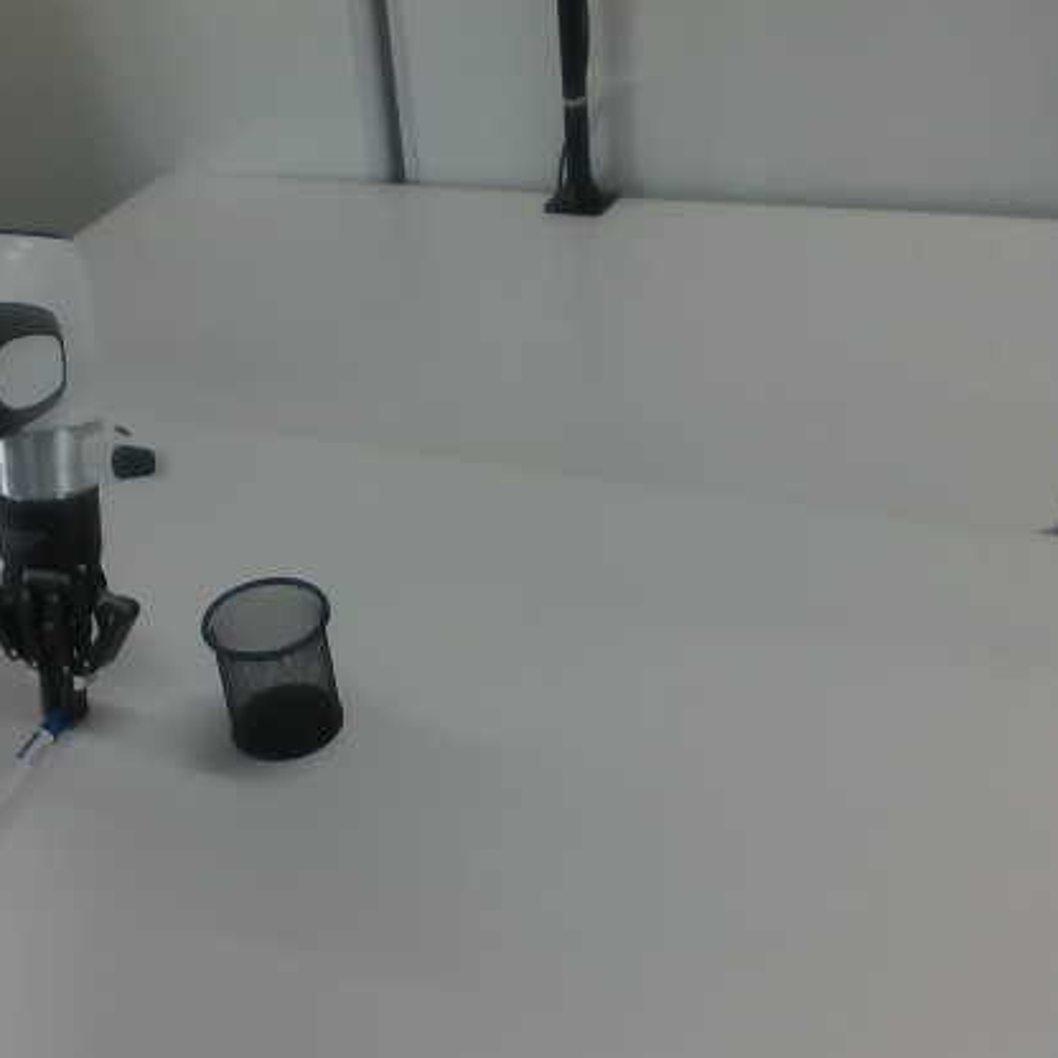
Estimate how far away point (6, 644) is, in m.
1.149
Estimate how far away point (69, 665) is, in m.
1.128
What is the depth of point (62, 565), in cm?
108.9
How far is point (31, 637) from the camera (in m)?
1.130
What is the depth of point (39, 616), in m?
1.129
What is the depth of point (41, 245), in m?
1.026
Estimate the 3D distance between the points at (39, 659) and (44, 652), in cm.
0.7
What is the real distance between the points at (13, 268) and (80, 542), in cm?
20.1
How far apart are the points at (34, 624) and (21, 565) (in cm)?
5.8
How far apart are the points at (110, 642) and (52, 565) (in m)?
0.071
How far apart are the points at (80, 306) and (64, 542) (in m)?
0.166
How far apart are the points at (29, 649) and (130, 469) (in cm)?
16.3
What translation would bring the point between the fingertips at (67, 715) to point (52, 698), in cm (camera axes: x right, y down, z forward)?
-1.0, -1.4, -0.8
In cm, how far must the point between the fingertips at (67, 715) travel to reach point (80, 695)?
3.0
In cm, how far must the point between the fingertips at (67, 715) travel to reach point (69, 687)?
3.3
